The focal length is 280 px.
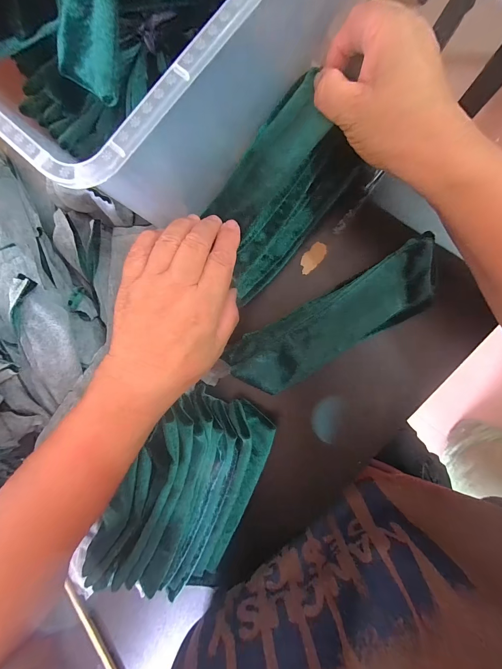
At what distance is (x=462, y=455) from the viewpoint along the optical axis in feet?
2.724

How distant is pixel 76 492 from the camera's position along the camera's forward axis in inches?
6.91

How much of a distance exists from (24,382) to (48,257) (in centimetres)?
10.8

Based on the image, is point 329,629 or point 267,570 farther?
point 267,570

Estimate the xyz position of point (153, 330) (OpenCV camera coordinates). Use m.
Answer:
(-0.065, -0.003, 0.182)

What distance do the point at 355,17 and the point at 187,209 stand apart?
163 mm

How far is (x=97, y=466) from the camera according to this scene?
0.176 metres

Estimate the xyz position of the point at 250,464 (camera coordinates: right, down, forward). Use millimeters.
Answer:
(-1, 123, 262)

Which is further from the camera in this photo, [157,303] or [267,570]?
[267,570]

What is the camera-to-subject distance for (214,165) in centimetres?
22.9

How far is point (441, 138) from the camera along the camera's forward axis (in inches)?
6.39

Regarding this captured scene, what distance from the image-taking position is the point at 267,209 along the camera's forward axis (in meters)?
0.220

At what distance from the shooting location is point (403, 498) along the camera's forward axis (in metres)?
0.258

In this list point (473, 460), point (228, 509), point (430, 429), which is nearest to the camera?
point (228, 509)

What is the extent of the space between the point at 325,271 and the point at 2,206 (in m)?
0.278

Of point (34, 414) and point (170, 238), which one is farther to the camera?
point (34, 414)

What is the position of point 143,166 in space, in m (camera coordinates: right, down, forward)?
(-0.072, -0.114, 0.186)

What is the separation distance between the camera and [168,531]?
24.4 cm

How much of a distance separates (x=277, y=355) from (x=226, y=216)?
4.83 inches

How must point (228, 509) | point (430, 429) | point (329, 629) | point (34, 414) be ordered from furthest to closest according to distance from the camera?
point (430, 429), point (228, 509), point (34, 414), point (329, 629)

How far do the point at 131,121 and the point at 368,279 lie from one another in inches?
7.19

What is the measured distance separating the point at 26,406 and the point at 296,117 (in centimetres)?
31.0

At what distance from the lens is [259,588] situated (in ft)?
0.759
